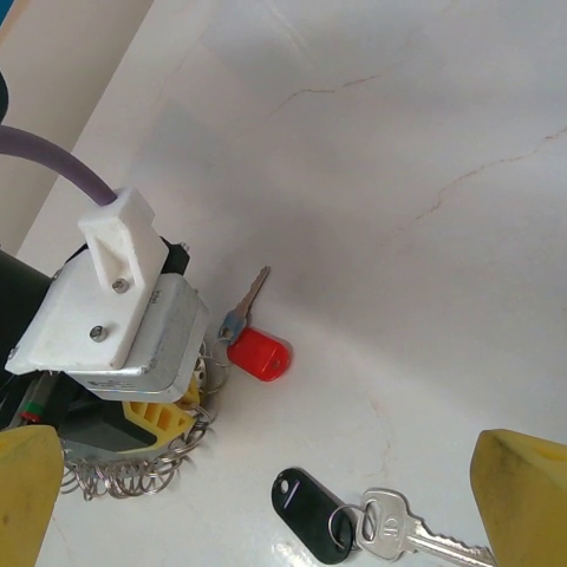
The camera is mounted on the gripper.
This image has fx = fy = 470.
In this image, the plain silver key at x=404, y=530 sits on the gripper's right.
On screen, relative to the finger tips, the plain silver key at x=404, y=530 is lower.
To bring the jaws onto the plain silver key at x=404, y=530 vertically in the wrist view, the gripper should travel 3.6 inches down.
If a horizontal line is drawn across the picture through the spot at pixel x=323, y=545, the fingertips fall above it.
